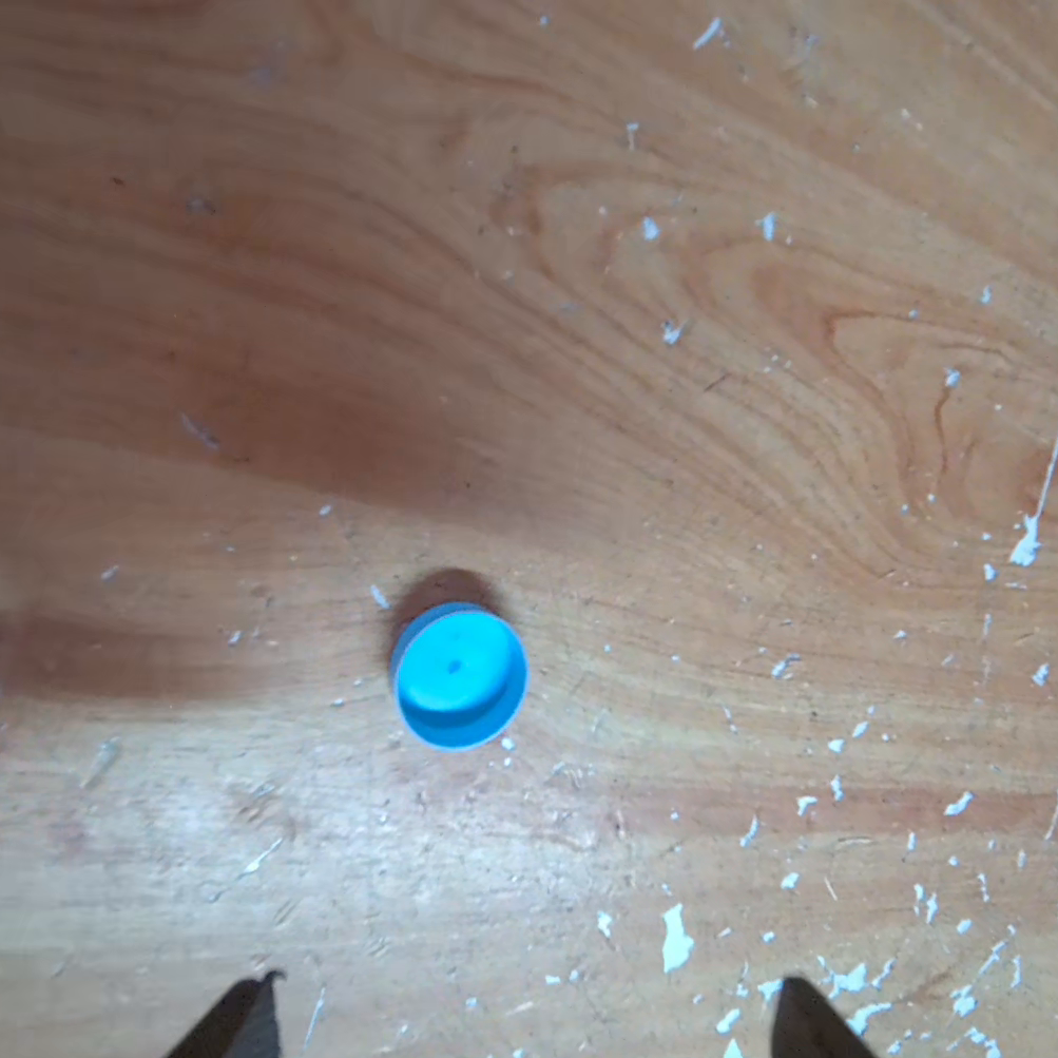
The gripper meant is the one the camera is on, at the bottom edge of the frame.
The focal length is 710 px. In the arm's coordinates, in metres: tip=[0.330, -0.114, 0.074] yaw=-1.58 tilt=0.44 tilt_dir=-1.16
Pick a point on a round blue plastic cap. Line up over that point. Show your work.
Round blue plastic cap: at (460, 677)
Spot straight below the gripper: (407, 796)
Offset right in the picture ≈ 0.011 m
Offset up in the picture ≈ 0.024 m
Picture right, in the arm's axes = (cos(yaw), sin(yaw)) = (cos(-1.58), sin(-1.58)) = (-0.009, -1.000)
Picture up, in the arm's axes = (-sin(yaw), cos(yaw)) = (1.000, -0.009)
Move = offset right · picture right + offset up · picture up = 0.011 · (-0.009, -1.000) + 0.024 · (1.000, -0.009) = (0.024, -0.011) m
Target = tip + move = (0.330, -0.114) + (0.024, -0.011) = (0.354, -0.125) m
Distance to move = √(0.024² + (-0.011)²) = 0.026 m
Lined up before moving (within 0.02 m)? 0.026 ≥ 0.02, so no
